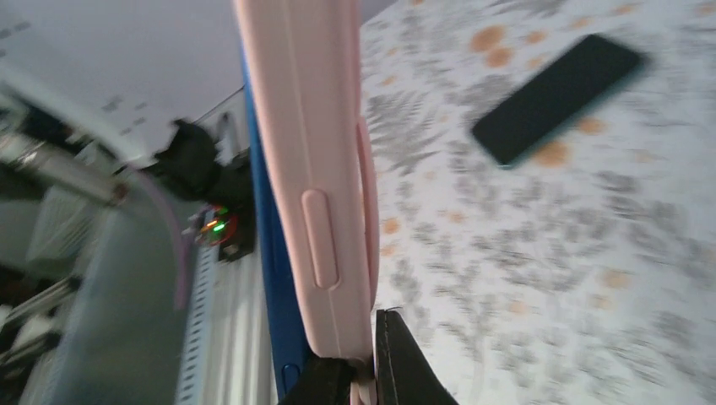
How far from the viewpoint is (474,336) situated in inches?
11.13

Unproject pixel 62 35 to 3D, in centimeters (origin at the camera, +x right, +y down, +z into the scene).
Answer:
(-51.1, -29.3, 61.8)

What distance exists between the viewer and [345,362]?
7.1cm

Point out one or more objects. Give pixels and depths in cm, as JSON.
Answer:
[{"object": "raised oblong button", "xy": [319, 238], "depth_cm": 5.2}]

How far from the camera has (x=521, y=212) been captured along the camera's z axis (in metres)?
0.31

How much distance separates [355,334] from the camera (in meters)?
0.07

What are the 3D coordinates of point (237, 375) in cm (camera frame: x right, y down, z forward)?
(-13.4, 18.7, 39.5)

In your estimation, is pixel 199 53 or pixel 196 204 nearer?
pixel 196 204

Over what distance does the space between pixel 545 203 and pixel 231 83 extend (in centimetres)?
65.4

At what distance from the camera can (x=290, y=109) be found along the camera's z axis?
4.2cm

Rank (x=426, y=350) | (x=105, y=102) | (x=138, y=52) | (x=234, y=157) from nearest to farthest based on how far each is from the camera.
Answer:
(x=426, y=350) < (x=105, y=102) < (x=234, y=157) < (x=138, y=52)

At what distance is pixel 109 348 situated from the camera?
0.57 m

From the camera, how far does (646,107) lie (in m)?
0.29

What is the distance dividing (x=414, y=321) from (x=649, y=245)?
18.1 centimetres

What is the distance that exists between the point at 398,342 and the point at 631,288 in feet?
0.80

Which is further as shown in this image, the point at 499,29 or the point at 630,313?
the point at 499,29

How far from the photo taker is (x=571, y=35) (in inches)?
14.23

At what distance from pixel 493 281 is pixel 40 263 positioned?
1016 mm
